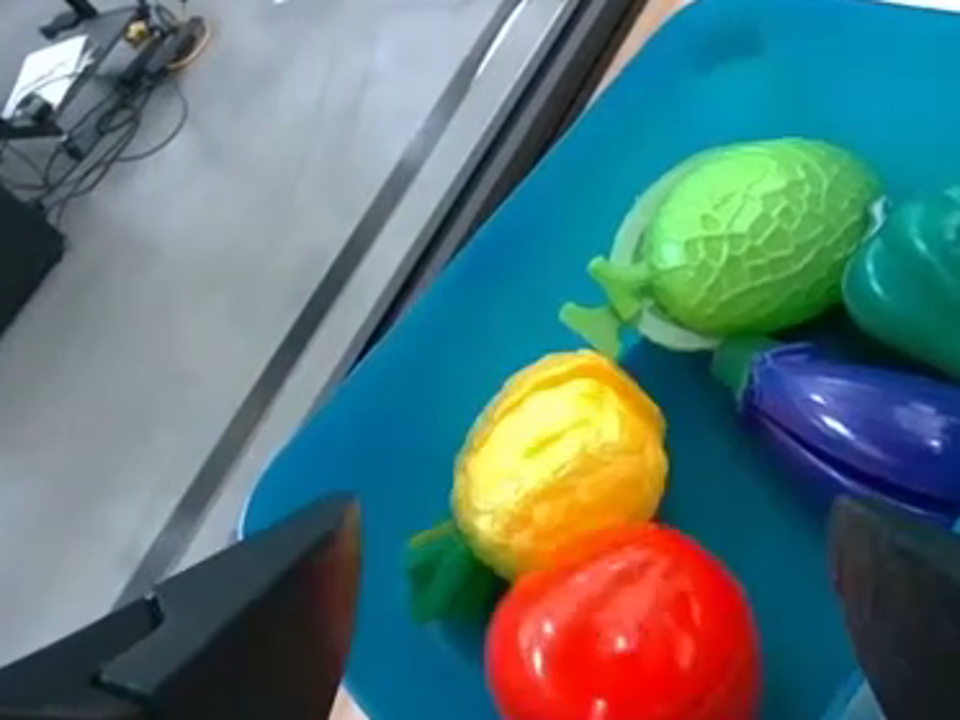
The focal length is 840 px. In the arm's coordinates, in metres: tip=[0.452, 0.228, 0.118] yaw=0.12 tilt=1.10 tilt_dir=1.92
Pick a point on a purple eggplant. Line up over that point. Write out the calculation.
Purple eggplant: pixel (881, 428)
Spot straight below the gripper: (706, 674)
Offset right in the picture ≈ 0.041 m
Offset up in the picture ≈ 0.050 m
Picture right, in the arm's axes = (cos(yaw), sin(yaw)) = (cos(0.12), sin(0.12)) = (0.993, 0.120)
Picture up, in the arm's axes = (-sin(yaw), cos(yaw)) = (-0.120, 0.993)
Move = offset right × picture right + offset up × picture up = 0.041 × (0.993, 0.120) + 0.050 × (-0.120, 0.993) = (0.035, 0.055) m
Goal = tip + move = (0.452, 0.228) + (0.035, 0.055) = (0.487, 0.283) m
Distance to move = √(0.035² + 0.055²) = 0.065 m
Lined up to begin with (within 0.02 m)? 0.065 ≥ 0.02, so no
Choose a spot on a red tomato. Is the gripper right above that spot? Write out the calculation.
Red tomato: pixel (624, 662)
Spot straight below the gripper: (706, 674)
Offset right in the picture ≈ -0.015 m
Offset up in the picture ≈ 0.004 m
Picture right, in the arm's axes = (cos(yaw), sin(yaw)) = (cos(0.12), sin(0.12)) = (0.993, 0.120)
Picture up, in the arm's axes = (-sin(yaw), cos(yaw)) = (-0.120, 0.993)
Move = offset right × picture right + offset up × picture up = -0.015 × (0.993, 0.120) + 0.004 × (-0.120, 0.993) = (-0.015, 0.002) m
Goal = tip + move = (0.452, 0.228) + (-0.015, 0.002) = (0.437, 0.230) m
Distance to move = √((-0.015)² + 0.002²) = 0.015 m
Lined up (within 0.02 m)? 0.015 < 0.02, so yes
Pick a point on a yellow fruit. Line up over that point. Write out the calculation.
Yellow fruit: pixel (562, 459)
Spot straight below the gripper: (706, 674)
Offset right in the picture ≈ -0.025 m
Offset up in the picture ≈ 0.052 m
Picture right, in the arm's axes = (cos(yaw), sin(yaw)) = (cos(0.12), sin(0.12)) = (0.993, 0.120)
Picture up, in the arm's axes = (-sin(yaw), cos(yaw)) = (-0.120, 0.993)
Move = offset right × picture right + offset up × picture up = -0.025 × (0.993, 0.120) + 0.052 × (-0.120, 0.993) = (-0.031, 0.049) m
Goal = tip + move = (0.452, 0.228) + (-0.031, 0.049) = (0.421, 0.277) m
Distance to move = √((-0.031)² + 0.049²) = 0.058 m
Lined up to begin with (within 0.02 m)? 0.058 ≥ 0.02, so no
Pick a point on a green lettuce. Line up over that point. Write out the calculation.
Green lettuce: pixel (752, 237)
Spot straight below the gripper: (706, 674)
Offset right in the picture ≈ 0.027 m
Offset up in the picture ≈ 0.100 m
Picture right, in the arm's axes = (cos(yaw), sin(yaw)) = (cos(0.12), sin(0.12)) = (0.993, 0.120)
Picture up, in the arm's axes = (-sin(yaw), cos(yaw)) = (-0.120, 0.993)
Move = offset right × picture right + offset up × picture up = 0.027 × (0.993, 0.120) + 0.100 × (-0.120, 0.993) = (0.015, 0.103) m
Goal = tip + move = (0.452, 0.228) + (0.015, 0.103) = (0.467, 0.331) m
Distance to move = √(0.015² + 0.103²) = 0.104 m
Lined up to begin with (within 0.02 m)? 0.104 ≥ 0.02, so no
